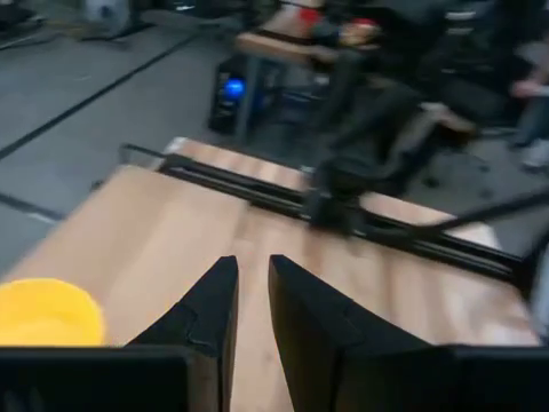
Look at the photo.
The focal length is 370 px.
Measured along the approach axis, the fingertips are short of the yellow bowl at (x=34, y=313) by 18.0 cm.
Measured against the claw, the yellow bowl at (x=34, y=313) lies left.
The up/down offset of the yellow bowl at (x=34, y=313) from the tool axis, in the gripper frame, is 14.3 cm down.
